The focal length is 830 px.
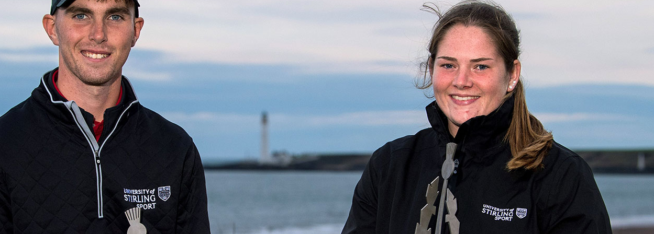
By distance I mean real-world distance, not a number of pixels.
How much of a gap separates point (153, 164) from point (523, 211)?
122 cm

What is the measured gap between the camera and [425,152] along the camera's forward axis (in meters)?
2.88

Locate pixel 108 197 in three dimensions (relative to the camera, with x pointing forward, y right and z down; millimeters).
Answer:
(2723, -721, 265)

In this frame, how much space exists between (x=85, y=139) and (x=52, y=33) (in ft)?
1.28

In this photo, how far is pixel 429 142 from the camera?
2.90m

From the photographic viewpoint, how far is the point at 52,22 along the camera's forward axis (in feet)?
9.17

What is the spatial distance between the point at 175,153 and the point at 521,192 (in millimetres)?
1159

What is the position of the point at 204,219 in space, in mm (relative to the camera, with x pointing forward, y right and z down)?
(2887, -427, 358)

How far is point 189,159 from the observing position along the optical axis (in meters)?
2.87

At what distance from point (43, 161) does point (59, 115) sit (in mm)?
160

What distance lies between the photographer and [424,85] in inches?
126

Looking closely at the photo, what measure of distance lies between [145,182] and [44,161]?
33cm

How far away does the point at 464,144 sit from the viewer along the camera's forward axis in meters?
2.73

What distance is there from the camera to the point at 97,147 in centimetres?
273

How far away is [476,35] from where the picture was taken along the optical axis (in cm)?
275

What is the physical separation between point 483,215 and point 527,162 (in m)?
0.22

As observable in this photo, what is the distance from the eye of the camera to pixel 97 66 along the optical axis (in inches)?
107

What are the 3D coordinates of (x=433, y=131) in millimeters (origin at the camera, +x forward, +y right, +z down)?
(2910, 374, 50)
